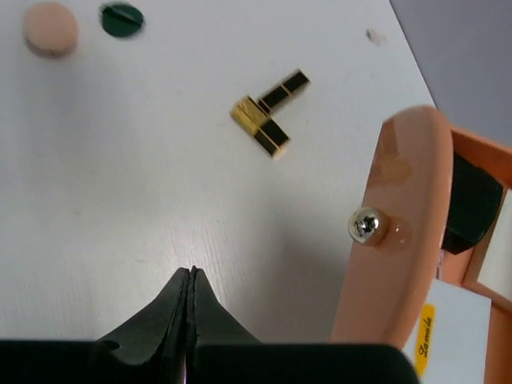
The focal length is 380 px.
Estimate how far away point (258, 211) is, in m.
0.430
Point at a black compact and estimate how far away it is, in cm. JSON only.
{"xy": [474, 205], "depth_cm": 23.8}
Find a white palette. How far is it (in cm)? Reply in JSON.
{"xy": [455, 346], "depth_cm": 21.0}
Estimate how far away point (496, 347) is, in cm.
22.8
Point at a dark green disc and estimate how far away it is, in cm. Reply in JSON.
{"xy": [122, 17], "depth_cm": 45.6}
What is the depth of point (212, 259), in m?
0.406
